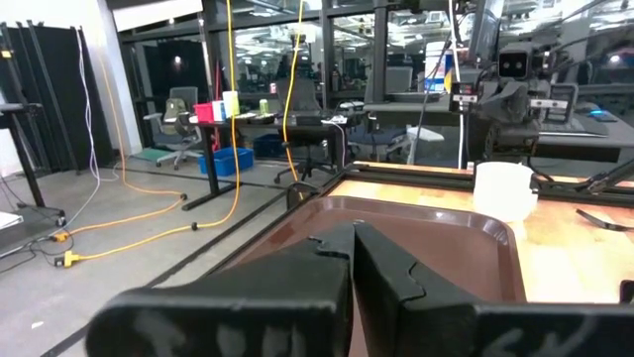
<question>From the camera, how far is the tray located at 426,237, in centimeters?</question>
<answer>~53.3 centimeters</answer>
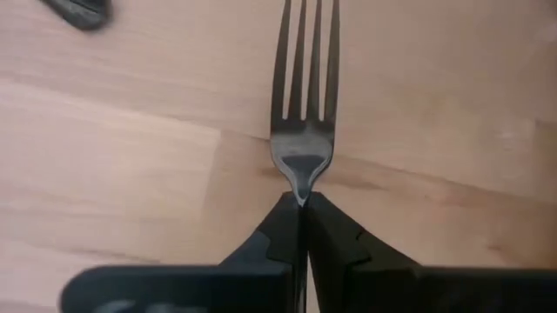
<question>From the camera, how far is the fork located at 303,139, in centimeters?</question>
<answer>~12.3 centimeters</answer>
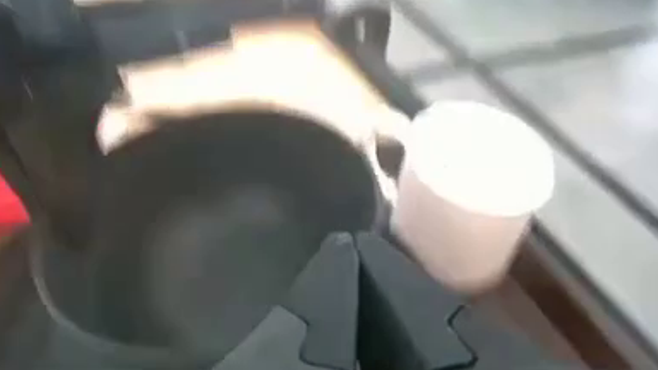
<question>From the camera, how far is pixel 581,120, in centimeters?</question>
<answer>~214.8 centimeters</answer>
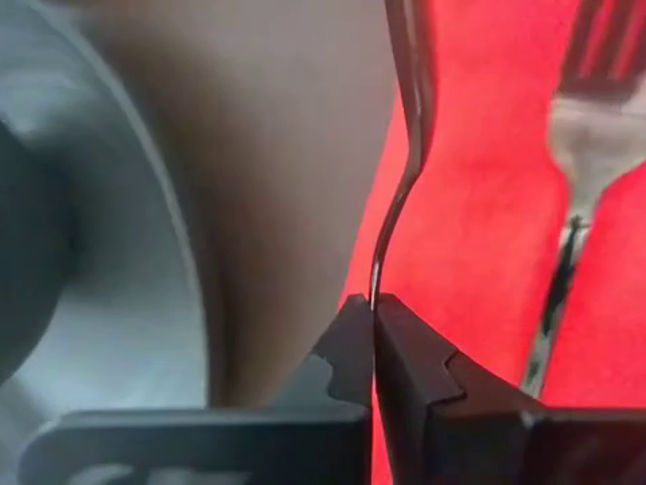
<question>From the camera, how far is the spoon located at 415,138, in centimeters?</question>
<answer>~13.0 centimeters</answer>
